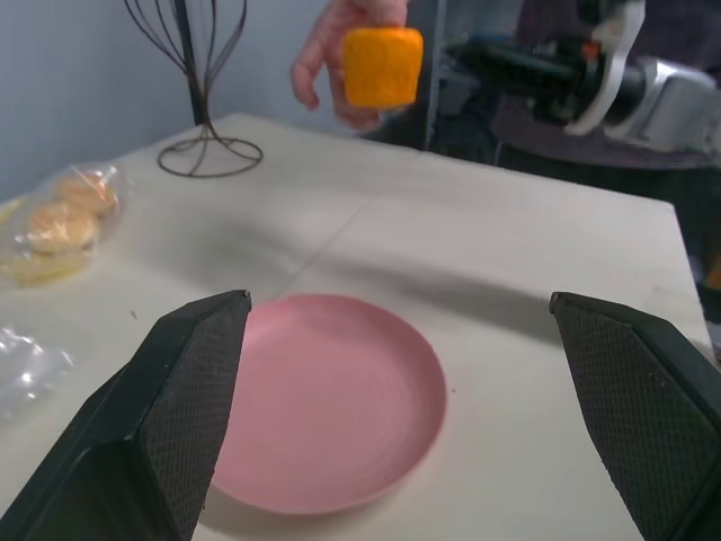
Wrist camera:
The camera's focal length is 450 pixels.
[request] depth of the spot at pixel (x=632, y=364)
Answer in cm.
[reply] 7.4 centimeters
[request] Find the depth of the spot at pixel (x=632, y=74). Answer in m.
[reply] 0.324 meters
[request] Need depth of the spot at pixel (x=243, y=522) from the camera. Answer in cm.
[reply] 26.0 centimeters
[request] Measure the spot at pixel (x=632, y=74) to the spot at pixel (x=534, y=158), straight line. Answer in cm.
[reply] 49.0 centimeters
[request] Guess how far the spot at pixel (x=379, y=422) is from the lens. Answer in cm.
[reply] 31.9 centimeters
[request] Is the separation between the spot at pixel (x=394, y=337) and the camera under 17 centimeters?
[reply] no
